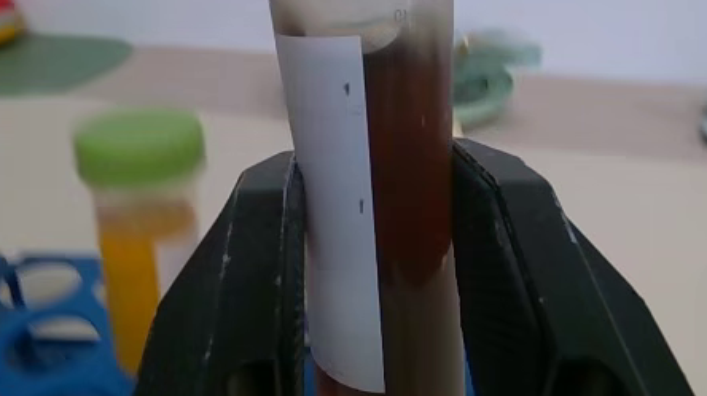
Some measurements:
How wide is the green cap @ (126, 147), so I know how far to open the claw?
3.5 cm.
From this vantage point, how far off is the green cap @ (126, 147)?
16.5 cm.
